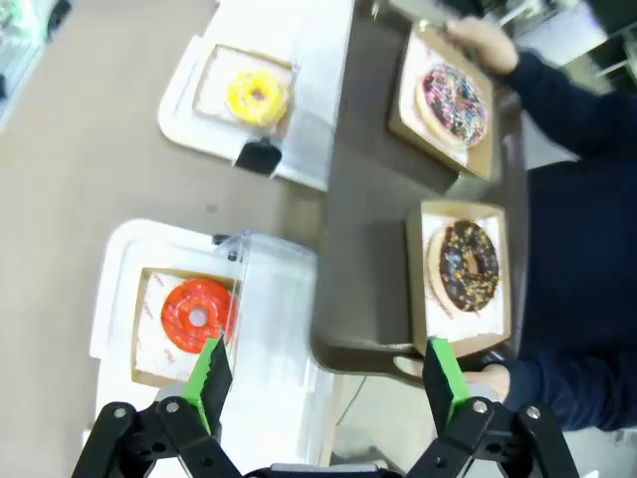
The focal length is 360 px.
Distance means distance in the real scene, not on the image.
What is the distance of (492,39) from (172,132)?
0.44 m

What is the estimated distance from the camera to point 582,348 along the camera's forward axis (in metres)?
0.40

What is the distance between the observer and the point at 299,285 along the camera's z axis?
1.613 feet

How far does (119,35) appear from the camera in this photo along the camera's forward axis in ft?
1.46

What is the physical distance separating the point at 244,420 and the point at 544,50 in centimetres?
303.9

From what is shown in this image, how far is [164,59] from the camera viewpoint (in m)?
0.47

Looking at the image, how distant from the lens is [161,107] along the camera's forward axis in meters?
0.44

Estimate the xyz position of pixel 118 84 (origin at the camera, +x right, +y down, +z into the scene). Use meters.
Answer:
(-0.295, -0.240, 0.439)

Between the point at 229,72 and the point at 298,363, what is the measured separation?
0.45 m

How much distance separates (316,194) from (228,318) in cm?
22.8

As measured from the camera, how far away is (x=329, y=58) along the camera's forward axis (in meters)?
0.59

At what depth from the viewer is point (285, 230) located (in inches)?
20.23

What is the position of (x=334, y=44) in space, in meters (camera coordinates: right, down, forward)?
(0.030, -0.373, 0.594)

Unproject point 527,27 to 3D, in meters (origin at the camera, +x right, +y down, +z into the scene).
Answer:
(1.697, -1.785, 2.199)

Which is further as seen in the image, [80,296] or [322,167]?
[322,167]

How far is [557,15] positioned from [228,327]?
302.1 centimetres

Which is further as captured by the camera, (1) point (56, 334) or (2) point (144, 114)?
(2) point (144, 114)

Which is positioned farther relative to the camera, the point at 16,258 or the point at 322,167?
the point at 322,167

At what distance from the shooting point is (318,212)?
536 millimetres

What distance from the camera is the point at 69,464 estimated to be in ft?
1.10

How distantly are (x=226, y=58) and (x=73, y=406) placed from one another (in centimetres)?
55.0
